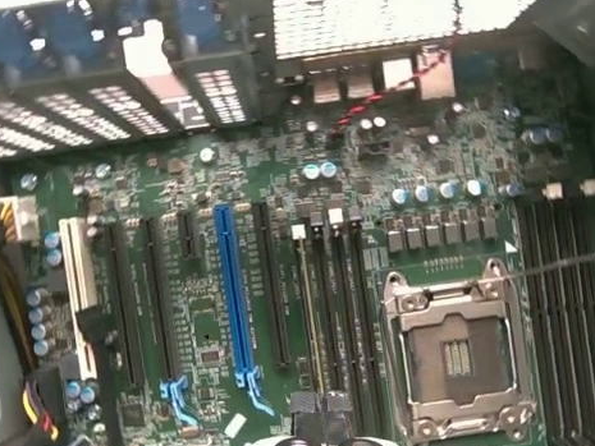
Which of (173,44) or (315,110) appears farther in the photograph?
(315,110)

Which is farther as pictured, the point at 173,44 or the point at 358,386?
the point at 358,386

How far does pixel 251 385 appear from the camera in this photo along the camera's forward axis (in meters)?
0.26

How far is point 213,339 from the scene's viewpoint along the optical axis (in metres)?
0.28

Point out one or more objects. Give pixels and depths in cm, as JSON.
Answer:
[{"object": "socket", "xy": [456, 364], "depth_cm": 27.6}]

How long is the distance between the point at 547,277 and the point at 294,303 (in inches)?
5.50

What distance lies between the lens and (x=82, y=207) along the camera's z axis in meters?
0.28

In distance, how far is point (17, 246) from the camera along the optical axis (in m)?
0.27

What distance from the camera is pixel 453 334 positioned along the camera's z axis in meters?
0.28

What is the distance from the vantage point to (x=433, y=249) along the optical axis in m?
0.28

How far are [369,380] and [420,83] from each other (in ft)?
0.52

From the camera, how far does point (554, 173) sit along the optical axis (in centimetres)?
28.1

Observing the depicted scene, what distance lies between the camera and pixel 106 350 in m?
0.26

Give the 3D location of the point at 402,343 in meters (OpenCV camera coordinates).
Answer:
(0.057, 0.066, 0.273)

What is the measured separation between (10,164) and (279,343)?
17.9cm

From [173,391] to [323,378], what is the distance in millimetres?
81

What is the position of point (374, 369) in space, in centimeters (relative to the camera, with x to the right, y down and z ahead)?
(4.2, 8.0, 27.3)
